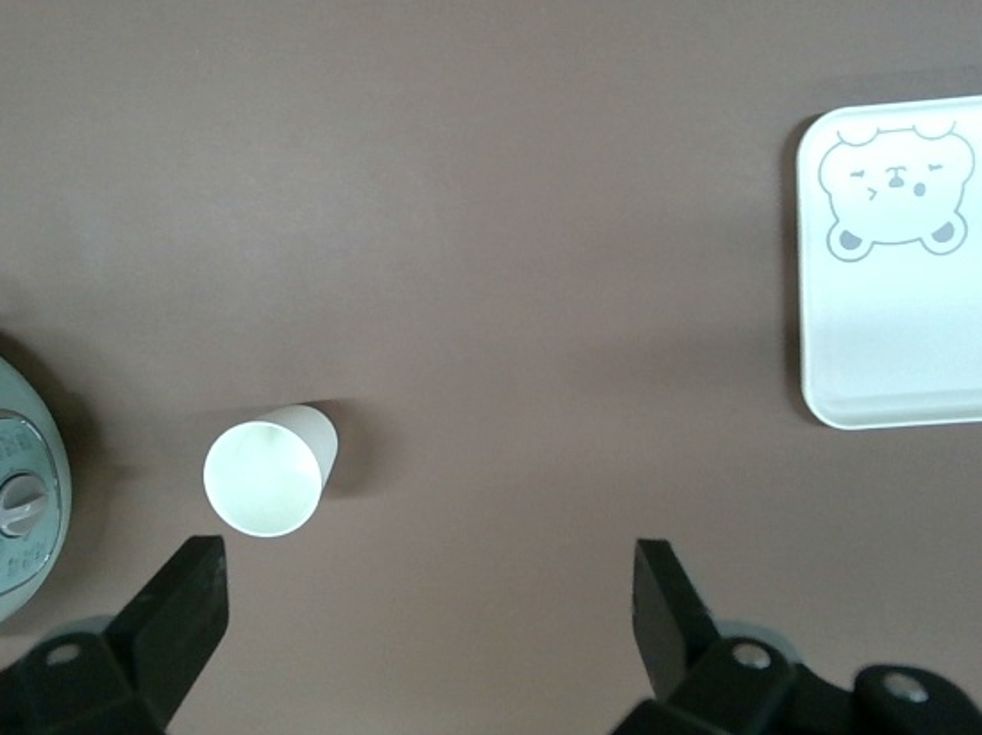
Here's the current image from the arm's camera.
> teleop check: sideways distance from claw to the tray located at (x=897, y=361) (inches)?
right by 12.1 inches
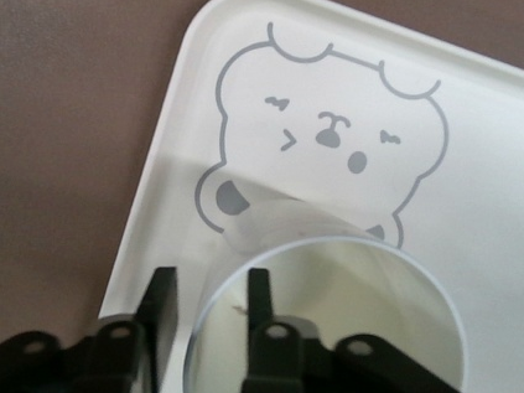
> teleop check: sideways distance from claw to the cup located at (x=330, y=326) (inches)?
right by 1.9 inches
